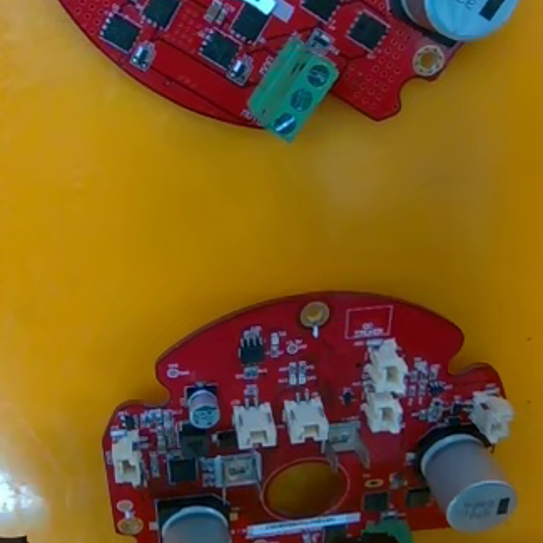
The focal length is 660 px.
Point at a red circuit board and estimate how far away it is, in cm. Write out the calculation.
Position in the image: (368, 475)
Endpoints: (115, 521), (449, 370)
Apparent span = sqrt((449 - 115)**2 + (521 - 370)**2) = 367 px
Real span ~ 8.4 cm
Distance from the camera = focal length * real span / apparent span = 660 * 8.4 / 367 = 15.1 cm
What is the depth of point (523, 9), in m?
0.13
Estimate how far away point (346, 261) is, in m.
0.15
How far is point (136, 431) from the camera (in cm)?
14.1
